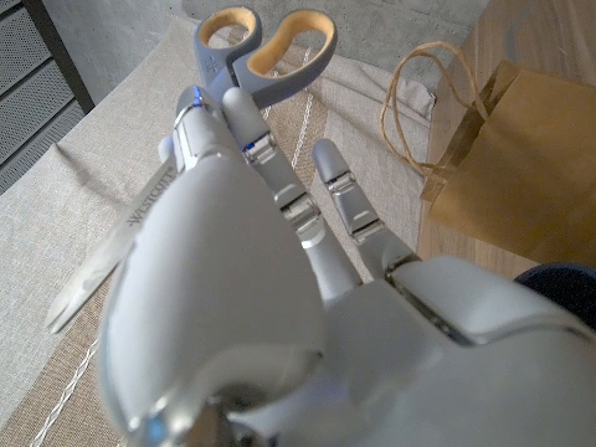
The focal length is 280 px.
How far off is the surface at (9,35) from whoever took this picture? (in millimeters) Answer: 959 millimeters.
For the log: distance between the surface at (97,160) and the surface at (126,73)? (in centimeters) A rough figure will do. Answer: 89 centimeters.
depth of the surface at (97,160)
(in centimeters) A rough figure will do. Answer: 57 centimeters.
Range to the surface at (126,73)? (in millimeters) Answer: 1211 millimeters.
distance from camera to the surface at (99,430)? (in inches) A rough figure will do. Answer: 14 inches.
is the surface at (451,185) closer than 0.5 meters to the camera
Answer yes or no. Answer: Yes.
